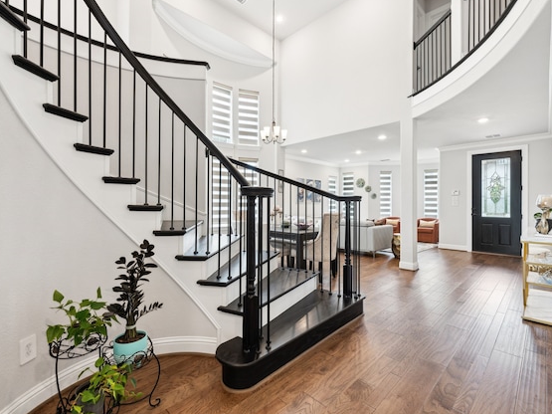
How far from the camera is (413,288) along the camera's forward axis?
383 cm

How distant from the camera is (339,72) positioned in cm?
598

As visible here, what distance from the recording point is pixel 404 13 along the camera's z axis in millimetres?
4920

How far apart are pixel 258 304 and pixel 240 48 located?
645 cm

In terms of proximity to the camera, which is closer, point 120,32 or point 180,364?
point 180,364

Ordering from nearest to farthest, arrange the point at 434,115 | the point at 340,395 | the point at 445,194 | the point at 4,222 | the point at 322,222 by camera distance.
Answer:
the point at 4,222
the point at 340,395
the point at 322,222
the point at 434,115
the point at 445,194

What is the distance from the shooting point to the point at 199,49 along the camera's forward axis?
6088 mm

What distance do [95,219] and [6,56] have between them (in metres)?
0.94

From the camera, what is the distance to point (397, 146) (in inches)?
285

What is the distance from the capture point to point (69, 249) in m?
1.61

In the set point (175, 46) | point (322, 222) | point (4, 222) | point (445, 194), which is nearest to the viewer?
point (4, 222)

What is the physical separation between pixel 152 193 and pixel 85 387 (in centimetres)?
204

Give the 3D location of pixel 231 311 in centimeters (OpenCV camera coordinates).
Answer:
(-32, 74, 193)

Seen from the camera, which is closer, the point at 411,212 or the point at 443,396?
the point at 443,396

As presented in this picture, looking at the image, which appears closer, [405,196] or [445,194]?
[405,196]

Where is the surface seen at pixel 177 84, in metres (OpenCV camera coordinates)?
(-1.16, -1.44, 3.17)

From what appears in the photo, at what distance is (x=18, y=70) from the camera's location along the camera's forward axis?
1.35m

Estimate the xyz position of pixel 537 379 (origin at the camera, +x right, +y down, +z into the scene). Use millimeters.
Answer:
(1699, 1124, 1891)

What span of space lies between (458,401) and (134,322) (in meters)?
1.92

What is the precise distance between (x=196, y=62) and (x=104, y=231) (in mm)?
2365

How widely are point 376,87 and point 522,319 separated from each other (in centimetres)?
419

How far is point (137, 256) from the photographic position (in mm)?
1581

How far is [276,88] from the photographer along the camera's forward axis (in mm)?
7189
